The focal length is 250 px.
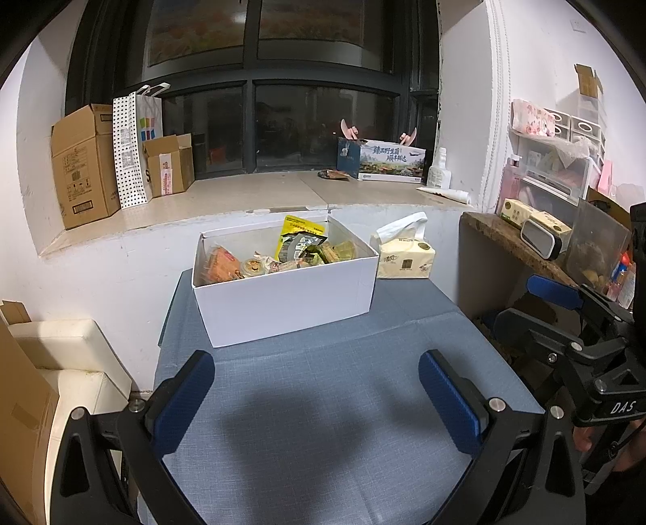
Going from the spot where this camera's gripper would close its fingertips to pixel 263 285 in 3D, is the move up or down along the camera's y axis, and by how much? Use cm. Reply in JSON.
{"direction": "up", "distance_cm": 2.6}

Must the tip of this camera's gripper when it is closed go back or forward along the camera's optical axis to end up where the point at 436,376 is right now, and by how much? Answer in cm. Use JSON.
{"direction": "back", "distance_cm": 4.7}

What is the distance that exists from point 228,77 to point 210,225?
2.320 feet

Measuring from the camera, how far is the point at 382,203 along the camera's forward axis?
621 mm

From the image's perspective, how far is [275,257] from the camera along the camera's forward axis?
529 mm

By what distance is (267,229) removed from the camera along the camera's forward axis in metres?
0.502

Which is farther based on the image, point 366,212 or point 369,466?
point 366,212

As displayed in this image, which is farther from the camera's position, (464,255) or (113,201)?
(464,255)

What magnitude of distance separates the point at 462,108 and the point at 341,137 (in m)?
0.520

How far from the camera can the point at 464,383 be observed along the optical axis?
0.238ft

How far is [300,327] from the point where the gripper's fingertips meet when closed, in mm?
278

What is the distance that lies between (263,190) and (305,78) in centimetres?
57.5

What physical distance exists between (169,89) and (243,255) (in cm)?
84.6

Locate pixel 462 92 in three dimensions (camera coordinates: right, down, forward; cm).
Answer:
(52.1, -67.5, 58.8)

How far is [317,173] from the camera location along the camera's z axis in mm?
948

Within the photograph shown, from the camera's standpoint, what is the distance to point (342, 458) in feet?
0.753

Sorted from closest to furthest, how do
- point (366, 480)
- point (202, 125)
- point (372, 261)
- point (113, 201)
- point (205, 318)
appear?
point (366, 480) → point (205, 318) → point (372, 261) → point (113, 201) → point (202, 125)

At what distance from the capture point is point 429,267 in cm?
52.9

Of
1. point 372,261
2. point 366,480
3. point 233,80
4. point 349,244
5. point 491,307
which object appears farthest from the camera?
point 491,307

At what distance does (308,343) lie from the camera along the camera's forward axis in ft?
1.261

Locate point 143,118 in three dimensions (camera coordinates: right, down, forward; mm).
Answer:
(-597, -549, 553)

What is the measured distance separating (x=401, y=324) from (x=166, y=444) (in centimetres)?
41.5

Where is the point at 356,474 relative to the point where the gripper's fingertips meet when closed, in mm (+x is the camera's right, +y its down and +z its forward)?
(43, 183, 81)

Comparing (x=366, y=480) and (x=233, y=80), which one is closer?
(x=366, y=480)

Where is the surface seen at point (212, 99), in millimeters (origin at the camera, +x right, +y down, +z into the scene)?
(-437, -741, 754)

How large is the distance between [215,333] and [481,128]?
945 millimetres

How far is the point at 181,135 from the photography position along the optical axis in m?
0.788
